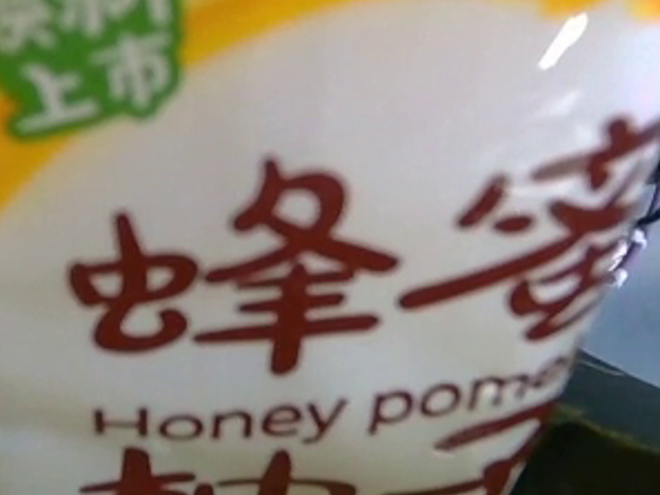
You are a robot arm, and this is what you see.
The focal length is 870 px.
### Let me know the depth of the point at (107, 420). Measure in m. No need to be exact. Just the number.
0.06

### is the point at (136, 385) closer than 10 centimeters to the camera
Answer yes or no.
yes

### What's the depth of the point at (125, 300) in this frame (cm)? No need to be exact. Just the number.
6

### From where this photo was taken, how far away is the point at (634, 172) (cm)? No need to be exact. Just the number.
6

